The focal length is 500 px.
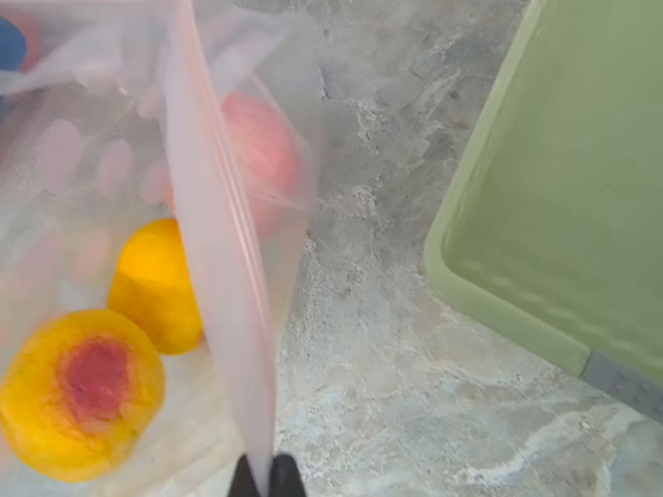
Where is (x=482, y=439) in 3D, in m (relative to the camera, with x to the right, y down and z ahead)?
(0.074, 0.089, 0.275)

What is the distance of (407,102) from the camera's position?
0.987 ft

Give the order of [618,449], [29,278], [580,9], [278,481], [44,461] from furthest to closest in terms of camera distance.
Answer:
[29,278], [580,9], [618,449], [44,461], [278,481]

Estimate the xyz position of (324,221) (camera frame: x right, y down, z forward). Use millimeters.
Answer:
(-7, -16, 297)

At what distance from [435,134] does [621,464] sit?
0.178 metres

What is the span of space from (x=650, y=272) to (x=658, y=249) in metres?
0.012

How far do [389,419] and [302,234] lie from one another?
0.105 meters

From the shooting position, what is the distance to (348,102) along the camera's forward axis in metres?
0.305

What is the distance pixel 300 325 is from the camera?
0.291 meters

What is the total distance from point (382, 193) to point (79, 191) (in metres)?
0.201

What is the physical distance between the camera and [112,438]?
199mm

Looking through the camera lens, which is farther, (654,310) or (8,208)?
(8,208)

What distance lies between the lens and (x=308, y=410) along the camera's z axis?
0.286 meters

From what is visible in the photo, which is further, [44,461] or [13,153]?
[13,153]

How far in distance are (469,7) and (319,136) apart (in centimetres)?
11.7

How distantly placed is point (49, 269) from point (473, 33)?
0.303m

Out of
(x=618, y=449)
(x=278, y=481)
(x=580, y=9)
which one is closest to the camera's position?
(x=278, y=481)

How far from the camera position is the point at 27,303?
31.4cm

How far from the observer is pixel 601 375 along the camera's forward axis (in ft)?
0.634

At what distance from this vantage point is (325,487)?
0.280 m

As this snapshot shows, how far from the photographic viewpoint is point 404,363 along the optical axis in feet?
0.930

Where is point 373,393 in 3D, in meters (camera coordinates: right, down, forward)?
(0.020, 0.072, 0.283)

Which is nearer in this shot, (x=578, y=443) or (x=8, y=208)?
(x=578, y=443)
